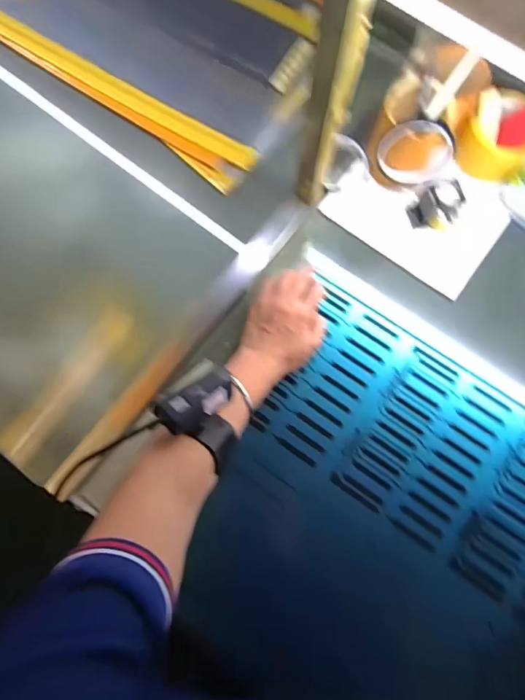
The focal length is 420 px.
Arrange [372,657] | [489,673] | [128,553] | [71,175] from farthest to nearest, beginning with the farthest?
[71,175] > [372,657] > [489,673] > [128,553]

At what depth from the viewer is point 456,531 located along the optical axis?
18.67 inches

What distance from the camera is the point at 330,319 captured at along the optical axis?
1.750ft

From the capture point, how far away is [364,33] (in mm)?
352

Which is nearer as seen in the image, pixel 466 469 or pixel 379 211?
pixel 466 469

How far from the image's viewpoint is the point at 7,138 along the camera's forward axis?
0.748 m

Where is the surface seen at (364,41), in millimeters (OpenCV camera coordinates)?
(88, -266, 359)

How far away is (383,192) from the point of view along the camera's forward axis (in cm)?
57.9

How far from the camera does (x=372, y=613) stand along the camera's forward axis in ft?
1.775

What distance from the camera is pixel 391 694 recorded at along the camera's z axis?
503mm

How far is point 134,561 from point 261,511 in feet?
1.304

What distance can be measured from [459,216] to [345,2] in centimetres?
33.3

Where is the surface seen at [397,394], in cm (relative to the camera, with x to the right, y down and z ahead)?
(16.7, 5.5, 51.4)

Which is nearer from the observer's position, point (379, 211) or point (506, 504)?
point (506, 504)

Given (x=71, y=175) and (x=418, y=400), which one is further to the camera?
(x=71, y=175)

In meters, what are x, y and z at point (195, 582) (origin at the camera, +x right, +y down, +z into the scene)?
(-0.097, 0.339, 0.604)

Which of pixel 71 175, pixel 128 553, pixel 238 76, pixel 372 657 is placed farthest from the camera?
pixel 71 175

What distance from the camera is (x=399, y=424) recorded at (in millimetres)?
505

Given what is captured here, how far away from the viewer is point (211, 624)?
590 mm

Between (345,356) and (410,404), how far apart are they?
0.099 meters

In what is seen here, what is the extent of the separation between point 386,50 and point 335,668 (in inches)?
35.93

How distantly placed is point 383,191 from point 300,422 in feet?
1.119

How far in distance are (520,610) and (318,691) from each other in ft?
0.909
